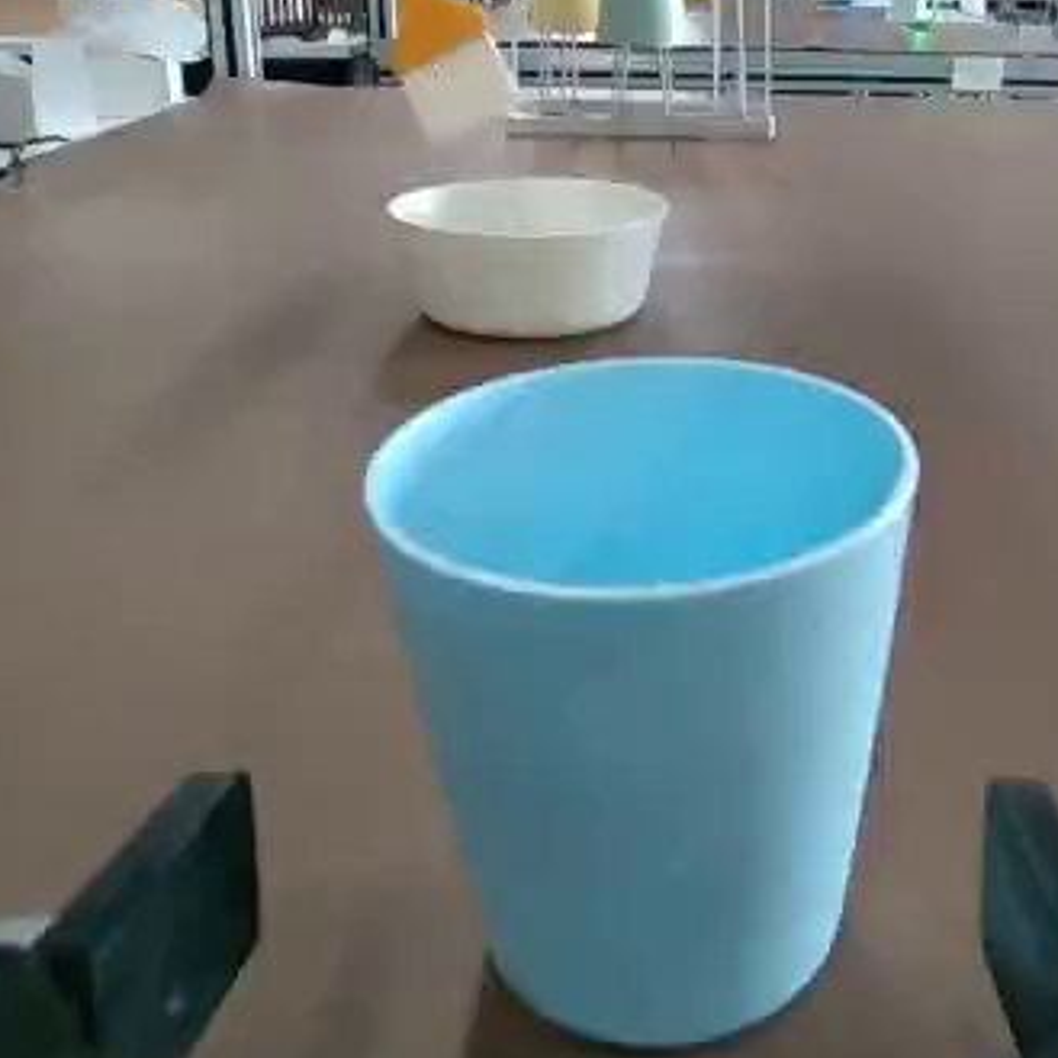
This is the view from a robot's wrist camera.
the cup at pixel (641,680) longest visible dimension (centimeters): 10.5
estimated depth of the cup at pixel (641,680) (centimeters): 15.5
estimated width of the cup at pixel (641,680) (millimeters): 67
